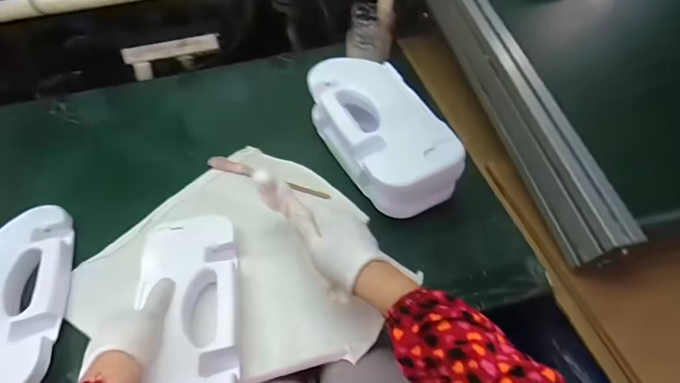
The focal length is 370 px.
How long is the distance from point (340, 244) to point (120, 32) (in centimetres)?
100.3

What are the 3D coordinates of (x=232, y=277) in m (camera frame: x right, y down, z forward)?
(-0.134, 0.107, 0.450)

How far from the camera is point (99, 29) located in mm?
1000

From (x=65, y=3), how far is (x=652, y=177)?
102.3 cm

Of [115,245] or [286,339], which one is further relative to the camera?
[115,245]

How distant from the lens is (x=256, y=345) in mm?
436

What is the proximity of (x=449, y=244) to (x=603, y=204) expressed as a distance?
179 mm

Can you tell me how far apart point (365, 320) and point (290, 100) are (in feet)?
1.296

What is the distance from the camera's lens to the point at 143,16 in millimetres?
999

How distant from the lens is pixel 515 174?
1.814ft

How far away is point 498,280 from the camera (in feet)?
1.564

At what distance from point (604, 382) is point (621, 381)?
1.15 inches

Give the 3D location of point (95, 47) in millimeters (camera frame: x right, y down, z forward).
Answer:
(-682, -401, 1021)

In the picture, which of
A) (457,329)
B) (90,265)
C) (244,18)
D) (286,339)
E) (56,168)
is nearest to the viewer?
(457,329)

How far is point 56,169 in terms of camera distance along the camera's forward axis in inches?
25.48

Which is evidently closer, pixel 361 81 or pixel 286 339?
pixel 286 339

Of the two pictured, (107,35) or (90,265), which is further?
(107,35)

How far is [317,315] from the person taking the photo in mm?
456

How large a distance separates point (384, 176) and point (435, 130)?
0.291 feet

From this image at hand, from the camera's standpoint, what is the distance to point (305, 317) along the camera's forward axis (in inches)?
17.97

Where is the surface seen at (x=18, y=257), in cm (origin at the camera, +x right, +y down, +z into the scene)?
(-42.7, 8.8, 47.3)

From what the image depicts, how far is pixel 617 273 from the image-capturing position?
1.737 feet

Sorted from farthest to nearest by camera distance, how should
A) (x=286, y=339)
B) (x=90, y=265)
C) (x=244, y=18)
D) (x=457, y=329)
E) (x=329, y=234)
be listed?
(x=244, y=18) > (x=90, y=265) > (x=286, y=339) > (x=329, y=234) > (x=457, y=329)
